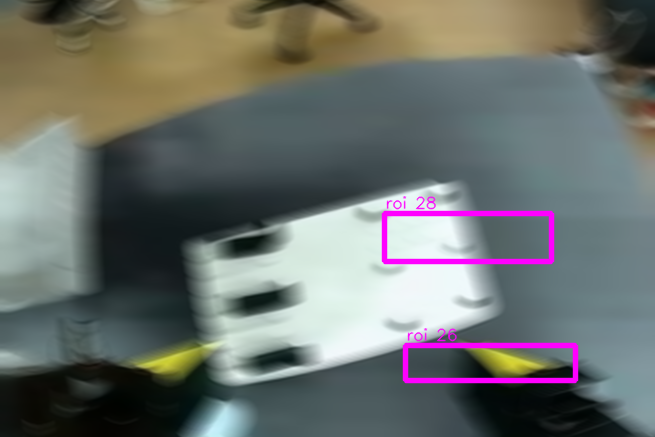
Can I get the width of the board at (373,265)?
15.9 cm
